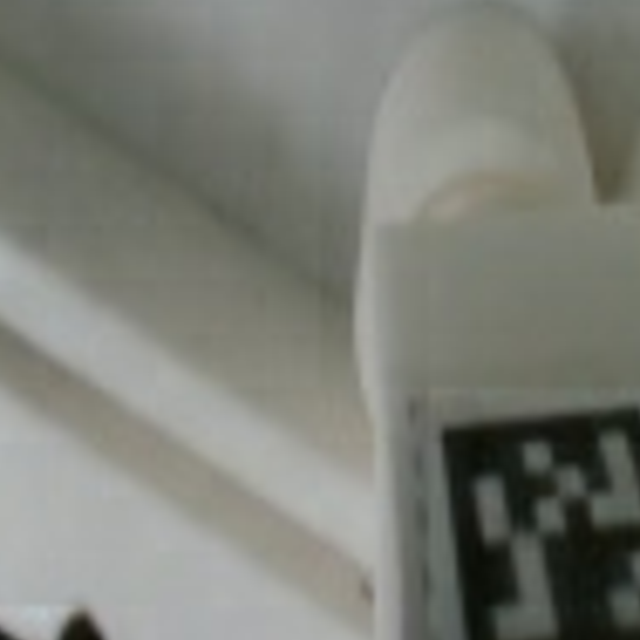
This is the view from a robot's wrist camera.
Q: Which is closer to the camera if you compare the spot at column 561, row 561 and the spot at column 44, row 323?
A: The spot at column 561, row 561.
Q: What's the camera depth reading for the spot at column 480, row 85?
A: 14.0 centimetres.
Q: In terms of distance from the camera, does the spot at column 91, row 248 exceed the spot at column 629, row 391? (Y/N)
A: Y.
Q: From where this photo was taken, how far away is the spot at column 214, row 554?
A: 15.1 centimetres.
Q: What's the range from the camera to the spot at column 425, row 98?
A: 14.4 centimetres.
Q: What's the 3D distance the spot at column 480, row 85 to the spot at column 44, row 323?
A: 5.8 centimetres.
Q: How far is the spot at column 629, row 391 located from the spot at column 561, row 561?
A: 1.7 centimetres.
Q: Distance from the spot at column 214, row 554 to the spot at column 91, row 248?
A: 2.8 centimetres.
